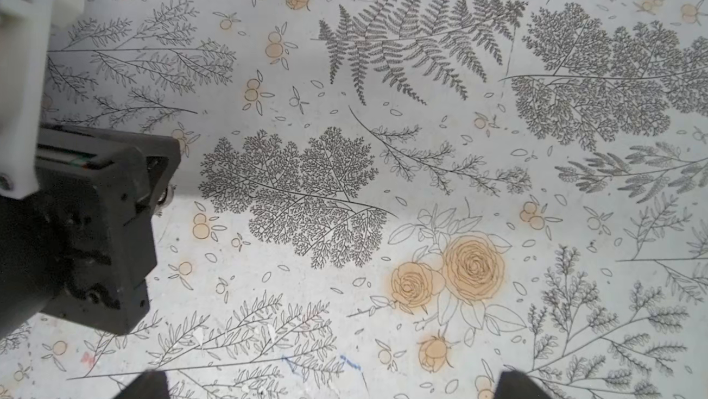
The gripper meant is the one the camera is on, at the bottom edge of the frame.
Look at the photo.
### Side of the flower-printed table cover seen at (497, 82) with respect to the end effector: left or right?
Right.

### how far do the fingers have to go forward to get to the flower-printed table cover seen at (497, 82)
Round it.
20 centimetres.

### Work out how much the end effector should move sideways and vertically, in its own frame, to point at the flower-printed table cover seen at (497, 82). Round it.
Right 12 centimetres, up 3 centimetres.

